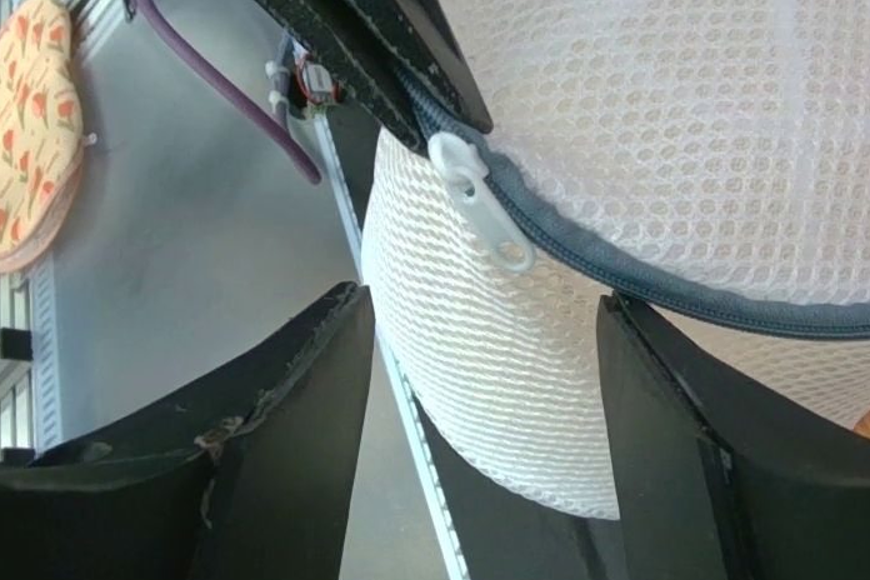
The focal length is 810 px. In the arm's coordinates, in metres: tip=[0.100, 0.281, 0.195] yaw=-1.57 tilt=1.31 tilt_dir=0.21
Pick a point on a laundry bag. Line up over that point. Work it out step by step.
Laundry bag: at (779, 156)
Spot straight below the gripper: (513, 308)
Offset right in the image ~ 0.049 m
Offset up in the image ~ 0.024 m
Image right, in the arm's axes = (cos(yaw), sin(yaw)) = (cos(-1.57), sin(-1.57)) = (0.001, -1.000)
Image up, in the arm's axes = (-sin(yaw), cos(yaw)) = (1.000, 0.001)
Move = offset right * image right + offset up * image up = 0.049 * (0.001, -1.000) + 0.024 * (1.000, 0.001) = (0.024, -0.049) m
Target = tip + move = (0.100, 0.281) + (0.024, -0.049) = (0.124, 0.232) m
Distance to move = sqrt(0.024**2 + (-0.049)**2) = 0.055 m
Lined up to begin with (within 0.02 m)? 0.055 >= 0.02, so no
